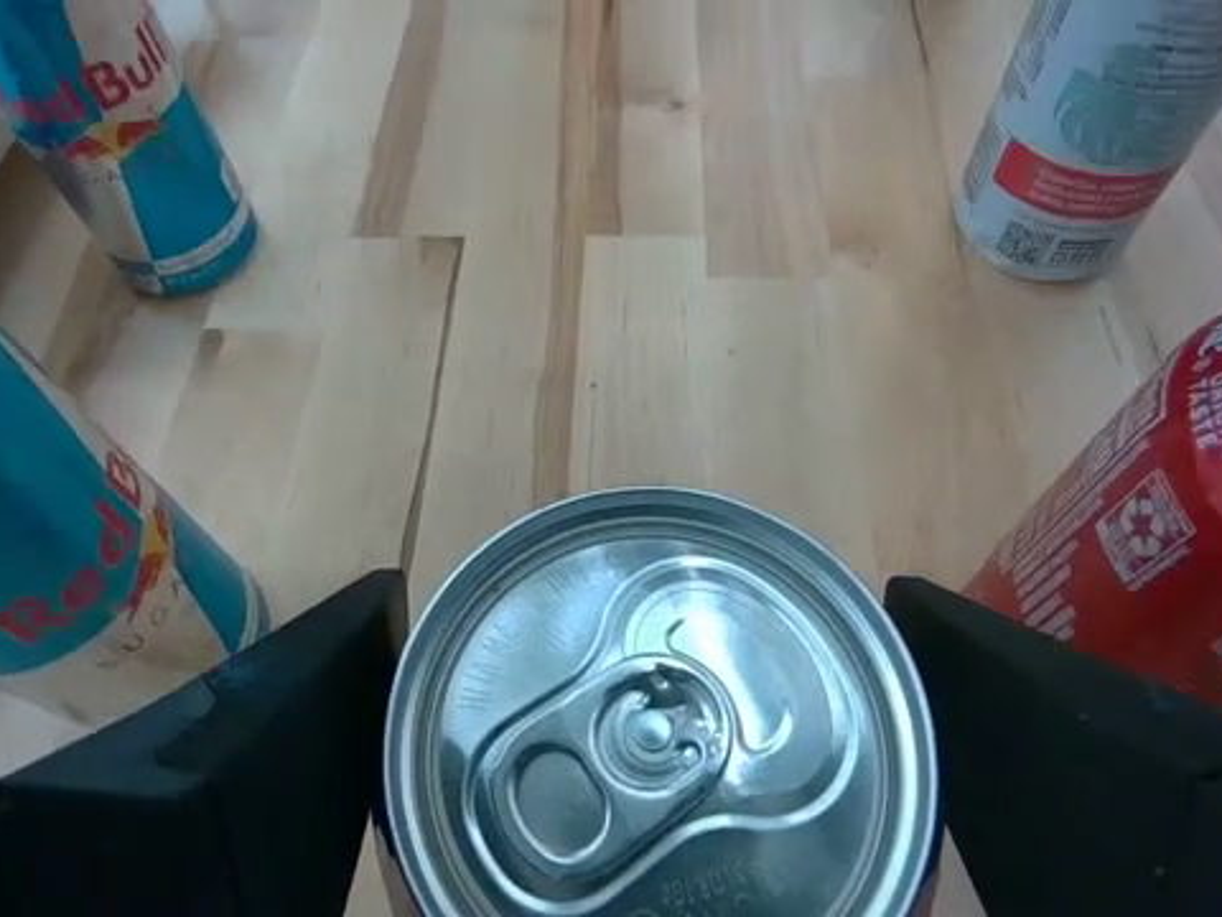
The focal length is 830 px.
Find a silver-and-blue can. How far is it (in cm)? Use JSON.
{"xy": [70, 59], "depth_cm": 21.7}
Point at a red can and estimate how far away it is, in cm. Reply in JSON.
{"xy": [1190, 559], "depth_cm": 12.0}
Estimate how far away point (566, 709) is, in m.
0.084
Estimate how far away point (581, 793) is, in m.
0.080
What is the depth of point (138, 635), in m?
0.170
